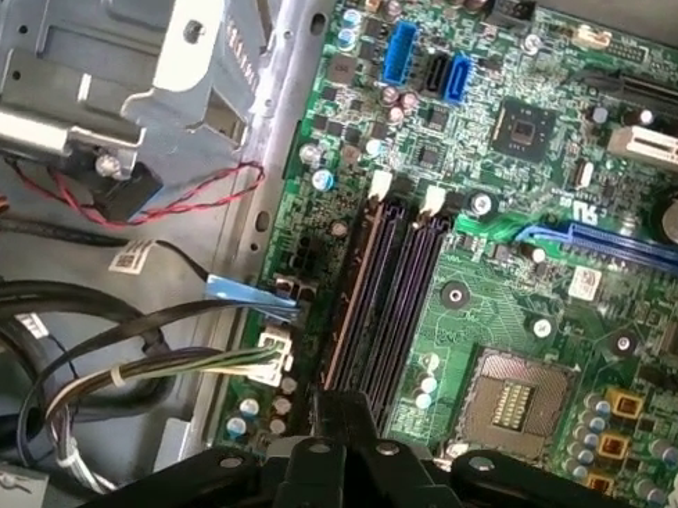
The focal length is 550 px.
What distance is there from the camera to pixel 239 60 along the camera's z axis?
5.72 inches

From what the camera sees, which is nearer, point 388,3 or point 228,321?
point 388,3

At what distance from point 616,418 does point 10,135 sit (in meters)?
0.25

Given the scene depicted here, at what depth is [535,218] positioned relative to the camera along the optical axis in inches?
9.03

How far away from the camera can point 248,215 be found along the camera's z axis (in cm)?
23.0

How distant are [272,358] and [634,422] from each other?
16.2 centimetres

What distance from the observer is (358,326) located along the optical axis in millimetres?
222

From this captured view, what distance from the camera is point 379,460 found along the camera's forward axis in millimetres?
114

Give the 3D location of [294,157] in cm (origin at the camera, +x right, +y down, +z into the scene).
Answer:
(-1.8, -3.9, 21.9)

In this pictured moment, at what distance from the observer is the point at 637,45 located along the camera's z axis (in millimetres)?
222

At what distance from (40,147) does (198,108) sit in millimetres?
31

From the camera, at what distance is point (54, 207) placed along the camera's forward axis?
0.737 feet

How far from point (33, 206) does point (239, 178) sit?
0.09 m

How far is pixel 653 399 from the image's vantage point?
24.4 centimetres

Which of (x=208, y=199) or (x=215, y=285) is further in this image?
(x=208, y=199)

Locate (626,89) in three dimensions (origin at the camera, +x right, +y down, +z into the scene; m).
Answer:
(0.110, -0.063, 0.214)

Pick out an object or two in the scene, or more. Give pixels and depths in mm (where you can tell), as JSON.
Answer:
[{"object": "cables", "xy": [93, 381]}, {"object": "socket", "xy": [524, 401], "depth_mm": 239}]

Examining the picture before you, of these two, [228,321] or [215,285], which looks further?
[228,321]
